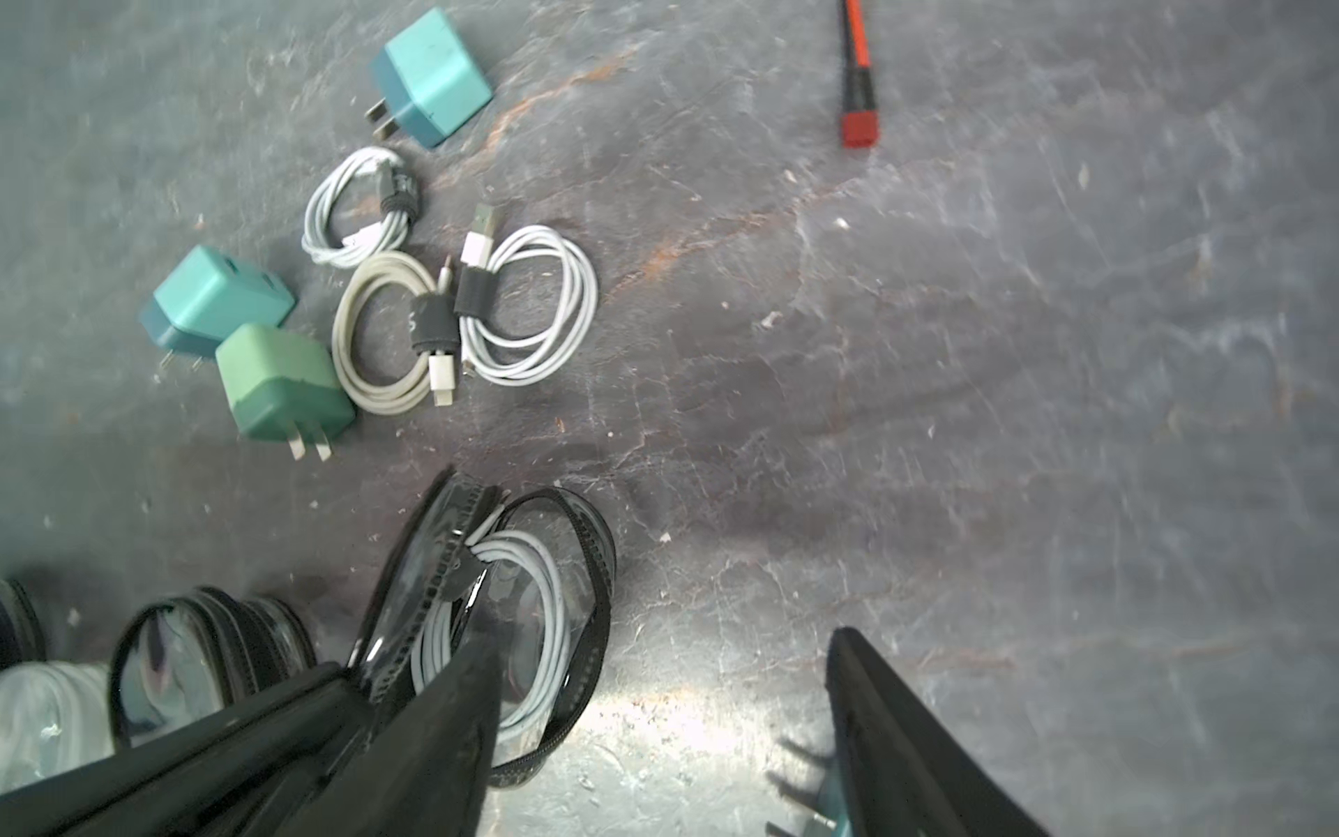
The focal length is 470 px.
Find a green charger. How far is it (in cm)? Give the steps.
Pixel: (290, 405)
Edges: (260, 439), (306, 336)
Size in pixels = √((306 - 260)² + (439 - 336)²) = 113 px
Actual size ≈ 5.2 cm
Depth = focal length × actual size / size in pixels = 470 × 5.2 / 113 = 21.6 cm
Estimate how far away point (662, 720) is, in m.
0.186
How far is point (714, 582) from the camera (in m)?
0.188
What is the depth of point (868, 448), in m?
0.181
